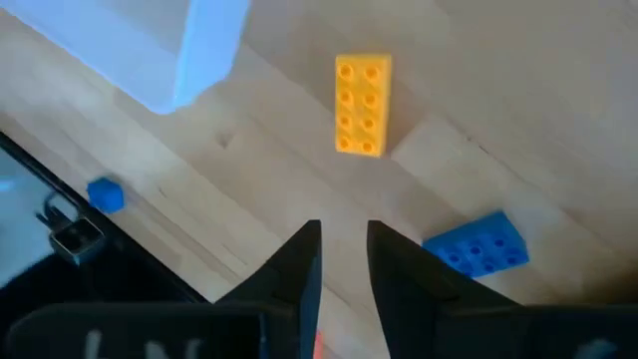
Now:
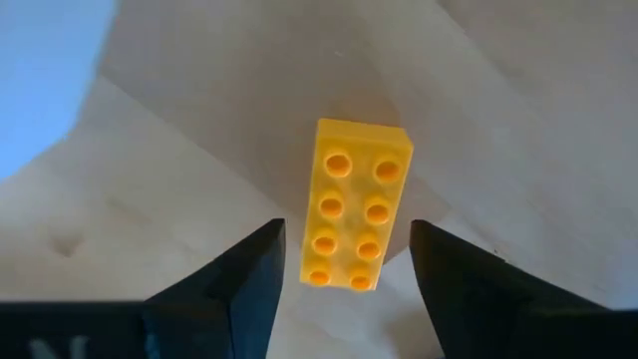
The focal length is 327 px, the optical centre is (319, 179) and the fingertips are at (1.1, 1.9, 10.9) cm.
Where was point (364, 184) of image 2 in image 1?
[360, 82]
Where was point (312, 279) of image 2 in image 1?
[339, 143]
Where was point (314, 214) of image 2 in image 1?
[337, 102]
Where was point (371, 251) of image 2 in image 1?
[370, 126]
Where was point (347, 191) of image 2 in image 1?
[352, 87]
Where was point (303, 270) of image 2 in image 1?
[337, 140]
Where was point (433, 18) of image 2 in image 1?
out of view
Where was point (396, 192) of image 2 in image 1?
[379, 87]
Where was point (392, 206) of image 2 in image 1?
[378, 96]
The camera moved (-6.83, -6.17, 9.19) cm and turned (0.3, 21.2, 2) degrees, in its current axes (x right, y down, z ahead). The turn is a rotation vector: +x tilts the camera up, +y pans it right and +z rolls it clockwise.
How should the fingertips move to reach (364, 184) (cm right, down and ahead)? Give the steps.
Same point in image 1: (360, 82)
Lens distortion: small
With the camera's turn undone = (360, 82) rotated by (-0.3, -21.2, -2) degrees = (234, 82)
Disparity in x = 234 − 364 = -130 px
Pixels from centre = 234 − 319 = -85 px
Depth = (focal length × move right − pixels from centre × move ahead) / disparity = (327 × (-6.83) − (-85) × 9.19) / (-130) = (-2233.41 − (-781.15)) / (-130) = -1452.26 / (-130) = 11.2 cm
Right of the camera = (x − centre x) × depth / focal length = (364 − 319) × 11.2 / 327 = 1.5 cm
Down from the camera = (y − centre y) × depth / focal length = (184 − 179) × 11.2 / 327 = 0.2 cm
From the fingertips = (right, down, depth) − fingertips = (1.5, 0.2, 11.2) − (1.1, 1.9, 10.9) = (0.4, -1.7, 0.3) cm
Would the fingertips close on that exact spot? maybe
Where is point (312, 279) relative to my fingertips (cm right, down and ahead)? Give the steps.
Same point in image 1: (339, 143)
Lens distortion: small
With the camera's turn undone = (339, 143) rotated by (-0.3, -21.2, -2) degrees = (213, 145)
Disparity in y = 145 − 279 = -134 px
Pixels from centre = 145 − 179 = -34 px
Depth = (focal length × move down − pixels from centre × move ahead) / disparity = (327 × (-6.17) − (-34) × 9.19) / (-134) = (-2017.59 − (-312.46)) / (-134) = -1705.13 / (-134) = 12.7 cm
Right of the camera = (x − centre x) × depth / focal length = (312 − 319) × 12.7 / 327 = -0.3 cm
Down from the camera = (y − centre y) × depth / focal length = (279 − 179) × 12.7 / 327 = 3.9 cm
From the fingertips = (right, down, depth) − fingertips = (-0.3, 3.9, 12.7) − (1.1, 1.9, 10.9) = (-1.4, 2.0, 1.8) cm
Would the fingertips close on that exact spot? no
